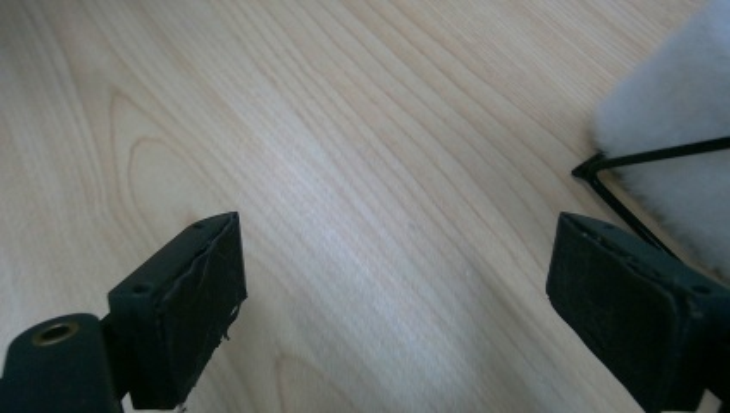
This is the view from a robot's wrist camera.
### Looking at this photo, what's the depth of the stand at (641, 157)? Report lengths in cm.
It's roughly 11.6 centimetres from the lens.

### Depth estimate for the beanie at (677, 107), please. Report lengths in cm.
It's roughly 10.6 centimetres from the lens.

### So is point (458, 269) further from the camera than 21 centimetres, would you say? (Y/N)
N

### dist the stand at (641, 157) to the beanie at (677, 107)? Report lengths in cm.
That's roughly 1.7 centimetres.

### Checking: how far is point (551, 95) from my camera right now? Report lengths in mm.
160 millimetres or so.

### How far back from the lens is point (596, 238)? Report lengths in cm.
The depth is 7.8 centimetres.

